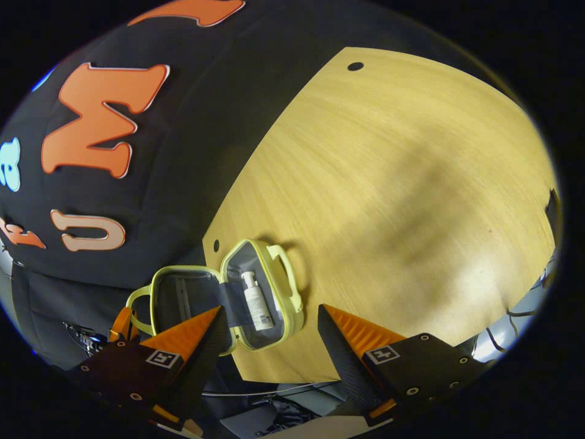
Query: How distant is pixel (148, 203) from pixel (224, 265)? Report lengths in inches. Format: JSON
Result: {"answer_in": 13.2}
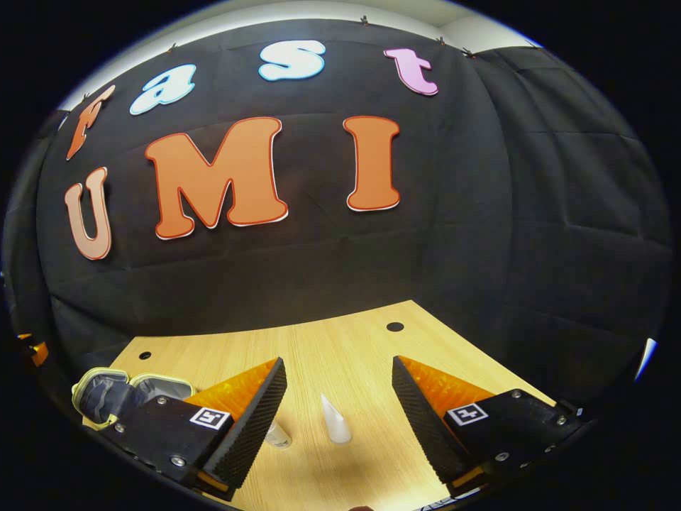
Query: How distant is pixel (384, 214) from pixel (396, 155)? Report lengths in inches. Format: JSON
Result: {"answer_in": 8.2}
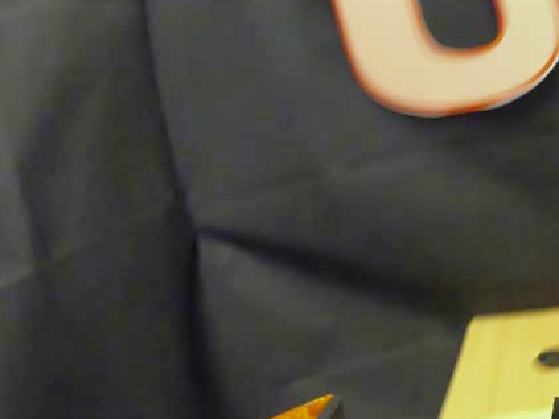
Query: How distant is pixel (234, 148) from pixel (156, 376)? Report lengths in inches. Format: JSON
Result: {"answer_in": 17.5}
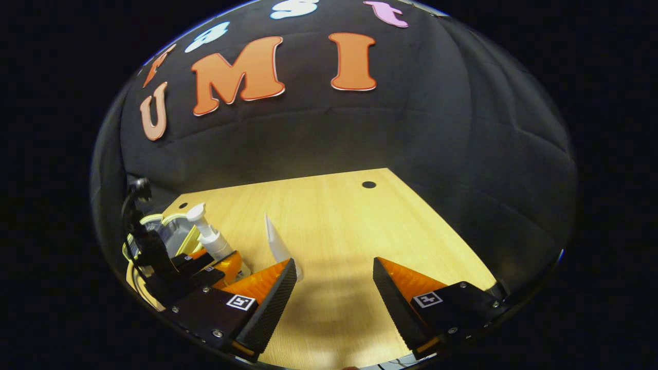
Query: How distant is pixel (299, 245) from pixel (390, 190)? Report lengths in inches. Format: JSON
Result: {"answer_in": 14.3}
